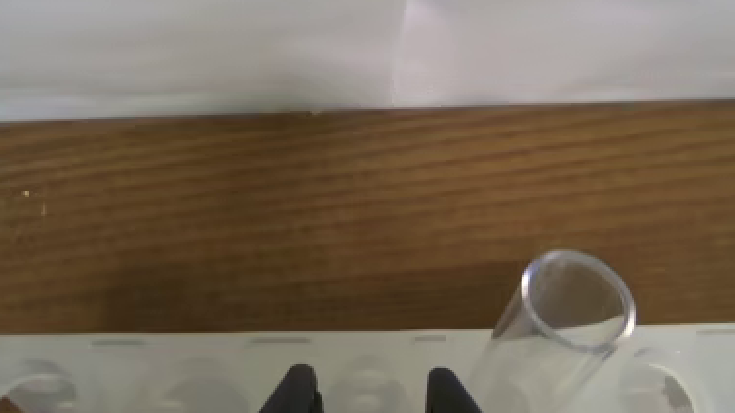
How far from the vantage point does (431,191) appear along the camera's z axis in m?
0.263

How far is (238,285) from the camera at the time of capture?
234 mm

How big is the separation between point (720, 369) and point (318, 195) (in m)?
0.162

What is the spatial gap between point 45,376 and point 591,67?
0.798 feet

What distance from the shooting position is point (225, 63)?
25.4 cm

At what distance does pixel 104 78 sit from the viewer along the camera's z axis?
25.4cm

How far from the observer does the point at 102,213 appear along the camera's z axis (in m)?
0.247

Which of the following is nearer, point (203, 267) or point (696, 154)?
point (203, 267)

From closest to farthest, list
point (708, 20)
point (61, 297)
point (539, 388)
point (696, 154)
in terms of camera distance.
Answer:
point (539, 388), point (61, 297), point (708, 20), point (696, 154)

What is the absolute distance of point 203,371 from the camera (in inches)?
4.92

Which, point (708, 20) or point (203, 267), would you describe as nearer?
point (203, 267)

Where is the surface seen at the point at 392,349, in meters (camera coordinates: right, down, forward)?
(0.005, 0.029, 0.129)

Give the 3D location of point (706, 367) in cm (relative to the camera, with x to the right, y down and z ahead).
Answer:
(7.2, 3.4, 13.4)

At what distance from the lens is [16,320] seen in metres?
0.221

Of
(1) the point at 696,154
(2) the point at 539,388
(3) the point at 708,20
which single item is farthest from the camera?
(1) the point at 696,154

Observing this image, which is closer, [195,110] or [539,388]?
[539,388]

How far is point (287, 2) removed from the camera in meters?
0.233

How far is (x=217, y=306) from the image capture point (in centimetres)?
22.9

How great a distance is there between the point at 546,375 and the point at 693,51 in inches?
8.34

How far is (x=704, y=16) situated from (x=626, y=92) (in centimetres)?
4.8

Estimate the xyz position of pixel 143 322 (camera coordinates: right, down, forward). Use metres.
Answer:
(-0.079, 0.040, 0.224)

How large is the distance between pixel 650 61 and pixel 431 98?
9.9 centimetres

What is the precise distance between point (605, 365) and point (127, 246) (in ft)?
0.581
